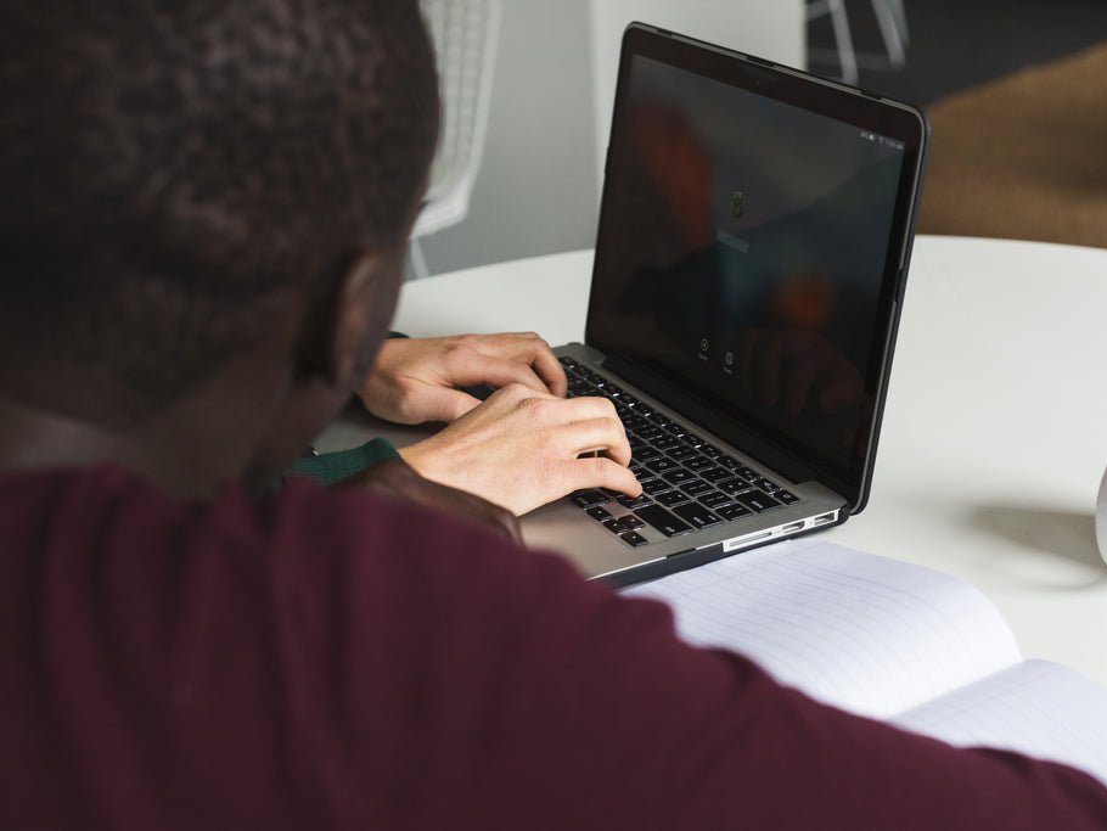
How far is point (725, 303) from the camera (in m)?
1.624
